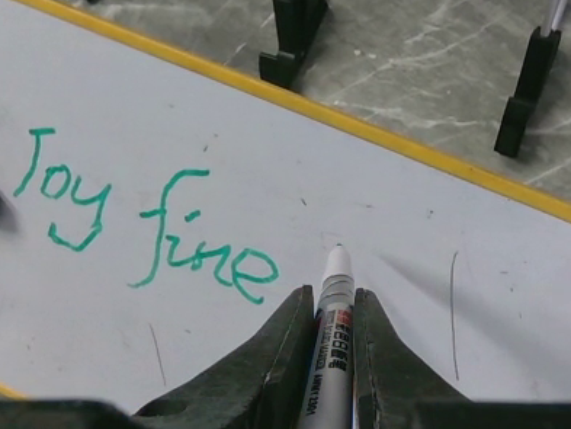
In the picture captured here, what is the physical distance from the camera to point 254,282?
247 mm

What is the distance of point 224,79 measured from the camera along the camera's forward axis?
22.6cm

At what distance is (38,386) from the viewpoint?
0.311 m

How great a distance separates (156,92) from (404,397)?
7.34 inches

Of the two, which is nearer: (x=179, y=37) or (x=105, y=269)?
(x=105, y=269)

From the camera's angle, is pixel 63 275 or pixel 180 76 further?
pixel 63 275

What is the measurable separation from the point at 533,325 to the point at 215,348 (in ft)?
0.457

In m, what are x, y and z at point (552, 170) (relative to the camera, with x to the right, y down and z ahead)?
(0.146, -0.024, 0.298)

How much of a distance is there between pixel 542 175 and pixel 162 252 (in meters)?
0.202

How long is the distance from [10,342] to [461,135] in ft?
0.877

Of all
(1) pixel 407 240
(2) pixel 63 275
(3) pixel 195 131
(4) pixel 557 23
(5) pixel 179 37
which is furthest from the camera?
(5) pixel 179 37

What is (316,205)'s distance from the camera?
227mm

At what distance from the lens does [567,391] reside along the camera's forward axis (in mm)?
211

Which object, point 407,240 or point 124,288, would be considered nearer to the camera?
point 407,240

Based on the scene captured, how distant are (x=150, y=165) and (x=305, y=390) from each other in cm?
16.4

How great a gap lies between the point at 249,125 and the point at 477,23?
0.187 meters

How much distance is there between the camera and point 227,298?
25.5 cm

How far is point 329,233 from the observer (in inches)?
8.97

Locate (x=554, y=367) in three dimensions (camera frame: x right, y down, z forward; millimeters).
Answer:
(104, 59, 208)

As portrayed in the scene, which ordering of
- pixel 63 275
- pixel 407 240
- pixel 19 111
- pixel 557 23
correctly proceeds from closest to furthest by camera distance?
1. pixel 407 240
2. pixel 19 111
3. pixel 63 275
4. pixel 557 23

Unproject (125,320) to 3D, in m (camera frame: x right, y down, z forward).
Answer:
(-0.075, 0.051, 0.280)

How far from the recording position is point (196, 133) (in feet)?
0.777

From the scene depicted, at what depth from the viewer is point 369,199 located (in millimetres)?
218
